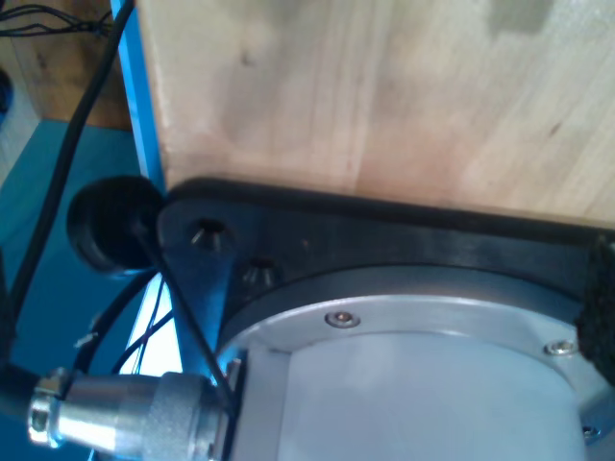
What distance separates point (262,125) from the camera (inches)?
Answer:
about 4.5 in
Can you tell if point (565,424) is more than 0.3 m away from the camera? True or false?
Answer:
false
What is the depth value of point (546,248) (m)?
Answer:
about 0.125 m
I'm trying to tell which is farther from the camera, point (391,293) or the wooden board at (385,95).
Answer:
point (391,293)
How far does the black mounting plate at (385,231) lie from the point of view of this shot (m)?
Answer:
about 0.126 m
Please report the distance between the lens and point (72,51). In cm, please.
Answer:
about 102.1 cm
